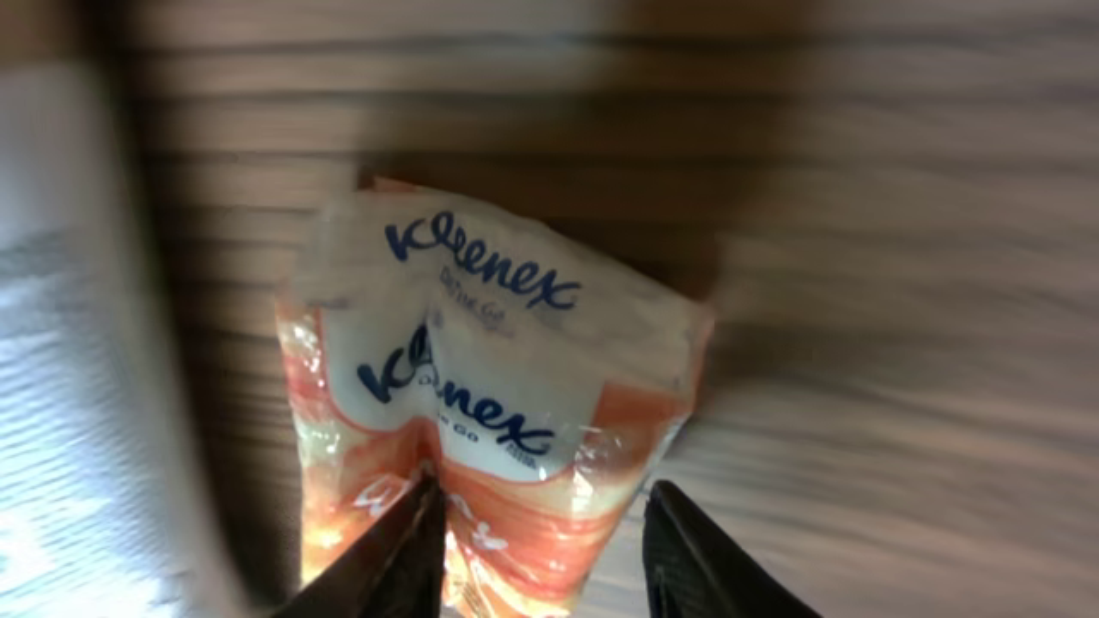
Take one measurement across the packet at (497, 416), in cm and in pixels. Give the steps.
Physical size ≈ 5.3 cm
Edges: (286, 366), (660, 455)
Size in pixels = √((660 - 286)² + (455 - 366)²) = 384 px
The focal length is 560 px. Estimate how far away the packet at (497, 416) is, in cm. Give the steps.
Distance from the camera = focal length · physical size / size in pixels = 560 · 5.3 / 384 = 7.7 cm
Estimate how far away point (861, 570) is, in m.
0.112
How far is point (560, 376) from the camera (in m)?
0.071
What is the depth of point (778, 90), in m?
0.063
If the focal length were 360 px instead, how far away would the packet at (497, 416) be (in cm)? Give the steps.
Distance from the camera = focal length · physical size / size in pixels = 360 · 5.3 / 384 = 5.0 cm
